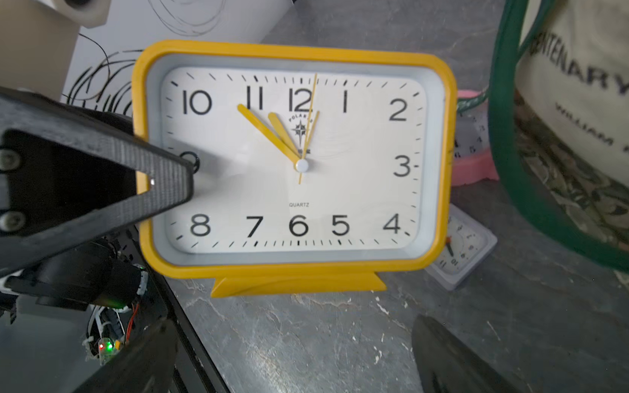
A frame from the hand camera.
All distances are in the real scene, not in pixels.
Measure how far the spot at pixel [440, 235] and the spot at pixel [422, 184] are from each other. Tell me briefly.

Roughly 2.7cm in a straight line.

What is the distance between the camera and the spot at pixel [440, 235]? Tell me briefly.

Somewhere near 14.2cm.

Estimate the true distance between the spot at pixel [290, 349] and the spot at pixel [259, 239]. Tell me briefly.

I get 21.2cm.

